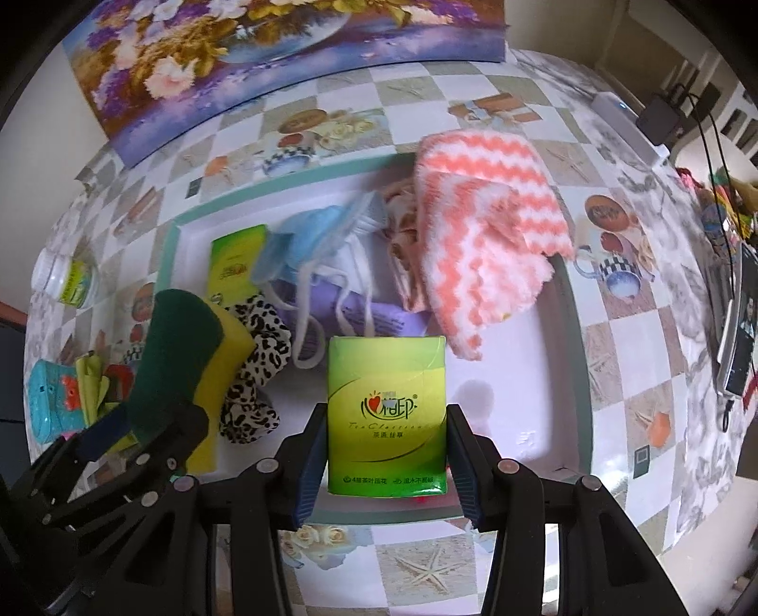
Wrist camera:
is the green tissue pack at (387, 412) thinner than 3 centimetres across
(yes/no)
No.
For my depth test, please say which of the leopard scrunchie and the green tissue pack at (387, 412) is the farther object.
leopard scrunchie
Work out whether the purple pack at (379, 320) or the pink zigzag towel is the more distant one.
purple pack
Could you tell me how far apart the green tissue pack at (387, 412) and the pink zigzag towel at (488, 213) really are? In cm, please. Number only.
9.1
